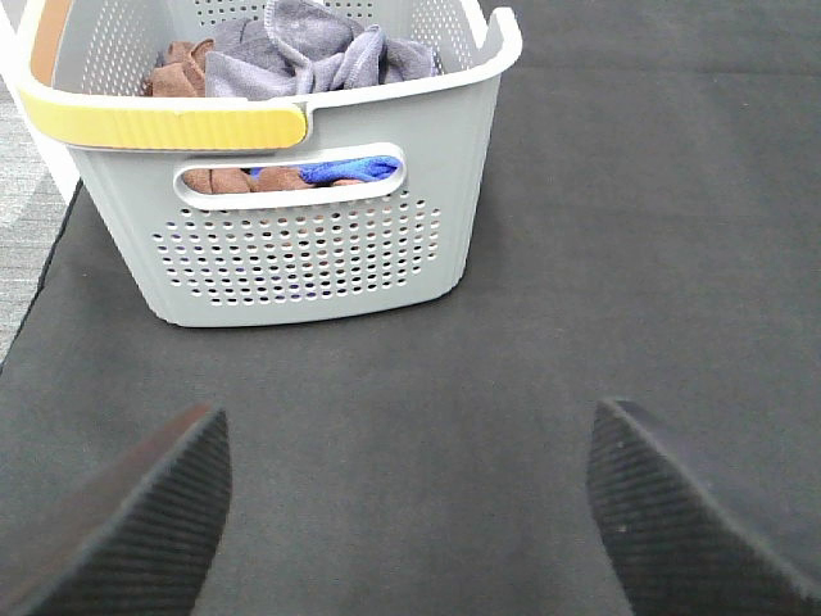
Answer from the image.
Distance of the yellow handle strip at (168, 125) from the lens (meters)? Number only. 0.296
Would the gripper have to move left or right to meet the grey plastic basket at (322, 257)? left
Is the gripper currently to the right of the yellow handle strip at (168, 125), so that it must move left? Yes or no? Yes.
Looking at the wrist feed, should the fingers be moved up or down to point at the yellow handle strip at (168, 125)? up
